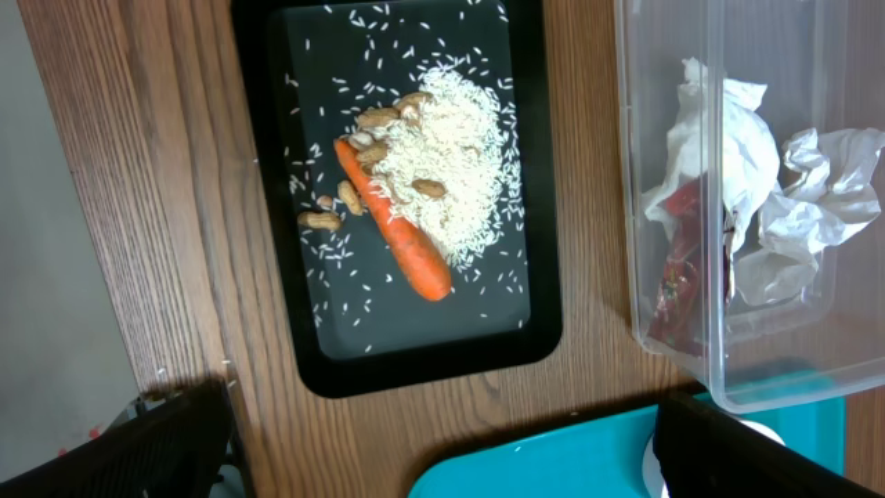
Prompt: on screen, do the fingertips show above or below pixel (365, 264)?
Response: below

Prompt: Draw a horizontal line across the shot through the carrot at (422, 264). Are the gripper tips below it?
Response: yes

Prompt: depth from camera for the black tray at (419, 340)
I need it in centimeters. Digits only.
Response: 34.5

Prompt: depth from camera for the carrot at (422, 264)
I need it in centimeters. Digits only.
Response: 31.1

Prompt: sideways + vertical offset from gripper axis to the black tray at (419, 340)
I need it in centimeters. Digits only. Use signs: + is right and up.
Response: (-1.9, -14.2)

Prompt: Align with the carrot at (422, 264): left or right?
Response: left

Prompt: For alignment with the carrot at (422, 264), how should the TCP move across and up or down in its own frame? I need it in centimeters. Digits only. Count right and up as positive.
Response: (-1.5, -7.4)

